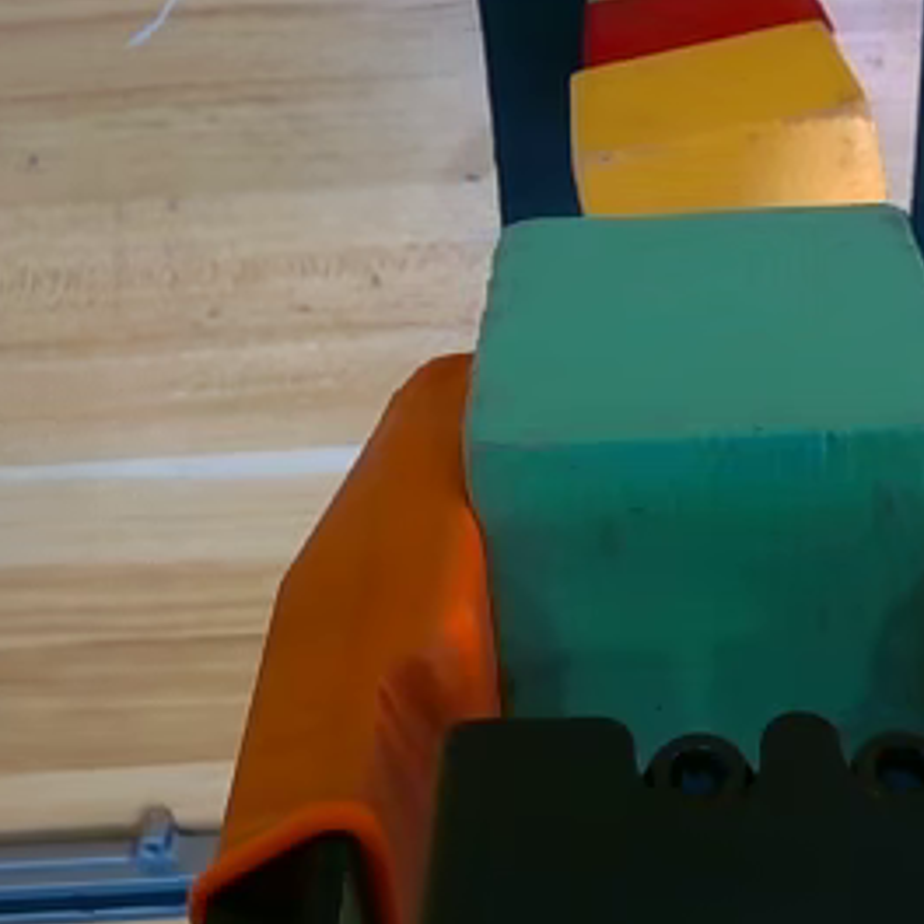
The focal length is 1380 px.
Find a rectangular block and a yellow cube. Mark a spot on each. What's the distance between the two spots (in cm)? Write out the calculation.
Rectangular block: pixel (722, 400), depth ≈ 11.3 cm
Yellow cube: pixel (740, 120), depth ≈ 18.4 cm
Gap across the image ≈ 3.4 cm
Depth gap = 18.4 − 11.3 = 7.1 cm
Distance = √(gap across the image² + depth gap²) = √(3.4² + 7.1²) = 7.9 cm
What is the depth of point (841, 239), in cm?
13.2
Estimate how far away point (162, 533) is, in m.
0.307
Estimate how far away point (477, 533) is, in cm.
11.5
